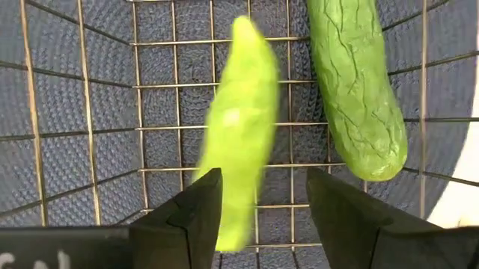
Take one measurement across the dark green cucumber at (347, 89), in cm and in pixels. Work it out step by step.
Actual size ~ 3.6 cm
Edges: (321, 96), (388, 80)
Size in the image = sqrt((388 - 321)**2 + (96 - 80)**2) = 69 px
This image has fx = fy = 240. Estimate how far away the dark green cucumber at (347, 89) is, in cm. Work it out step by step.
Distance = focal length * actual size / size in the image = 240 * 3.6 / 69 = 12.5 cm
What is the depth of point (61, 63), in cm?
16.3
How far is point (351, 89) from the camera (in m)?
0.129
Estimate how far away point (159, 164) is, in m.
0.168
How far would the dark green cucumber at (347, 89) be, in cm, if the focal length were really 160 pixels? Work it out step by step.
Distance = focal length * actual size / size in the image = 160 * 3.6 / 69 = 8.3 cm
